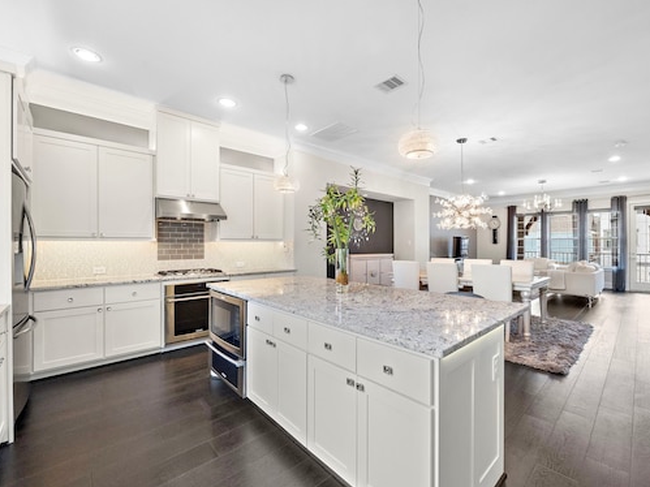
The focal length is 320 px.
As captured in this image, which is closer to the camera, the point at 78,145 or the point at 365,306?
the point at 365,306

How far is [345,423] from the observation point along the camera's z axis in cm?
156

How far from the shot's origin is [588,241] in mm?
8573

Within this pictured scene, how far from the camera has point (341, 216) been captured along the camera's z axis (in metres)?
2.45

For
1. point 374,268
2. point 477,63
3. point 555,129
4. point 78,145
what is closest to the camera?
point 477,63

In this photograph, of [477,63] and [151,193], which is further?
[151,193]

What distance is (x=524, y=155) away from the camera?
550 cm

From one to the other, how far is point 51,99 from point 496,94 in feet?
14.9

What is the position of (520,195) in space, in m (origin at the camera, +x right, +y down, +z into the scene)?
(6.24, -1.50, 9.80)

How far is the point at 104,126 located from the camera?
12.3ft

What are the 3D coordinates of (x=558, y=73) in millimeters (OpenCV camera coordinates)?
(2187, -1584, 2877)

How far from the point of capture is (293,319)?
194 cm

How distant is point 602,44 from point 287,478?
3829 millimetres

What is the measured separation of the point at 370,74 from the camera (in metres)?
2.98

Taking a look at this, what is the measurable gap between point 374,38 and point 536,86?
6.14ft

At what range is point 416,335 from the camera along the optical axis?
1306 millimetres

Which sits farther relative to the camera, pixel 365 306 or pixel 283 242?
pixel 283 242

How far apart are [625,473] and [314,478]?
172 centimetres

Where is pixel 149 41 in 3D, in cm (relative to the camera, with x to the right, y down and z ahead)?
(-140, -162, 259)

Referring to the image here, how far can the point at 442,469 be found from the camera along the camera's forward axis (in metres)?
1.20

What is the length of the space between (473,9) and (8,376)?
12.7 ft

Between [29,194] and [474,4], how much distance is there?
142 inches

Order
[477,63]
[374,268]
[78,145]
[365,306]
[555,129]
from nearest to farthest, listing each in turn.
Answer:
1. [365,306]
2. [477,63]
3. [78,145]
4. [555,129]
5. [374,268]
